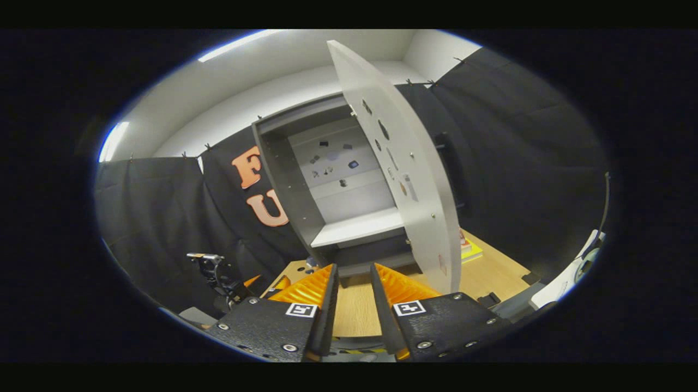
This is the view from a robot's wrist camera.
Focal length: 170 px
**Question:** Using depth, how far is the surface at (320, 190) from the surface at (276, 152), in millimetres? Leave out the unit.
**Answer:** 362

**Question:** Using depth, how far is the surface at (289, 111) from the surface at (301, 188), in millimetres? Leave out the unit.
**Answer:** 418

**Question:** Using depth, how far is the surface at (290, 161) from the surface at (458, 142), in millimetres? Leave out the unit.
**Answer:** 1060

**Question:** Guess how far the surface at (320, 190) is from the lens. (Unit: millimetres) Leave out the unit.
**Answer:** 895

**Question:** Check whether the distance from the camera to the surface at (301, 188) exceeds 400 mm.
**Answer:** Yes.

**Question:** I'm checking: the surface at (458, 142) further than 2000 mm from the camera?
**Answer:** No.

**Question:** Estimate how far from the lens the surface at (289, 111) is. (Unit: millimetres) Leave out the unit.
**Answer:** 486

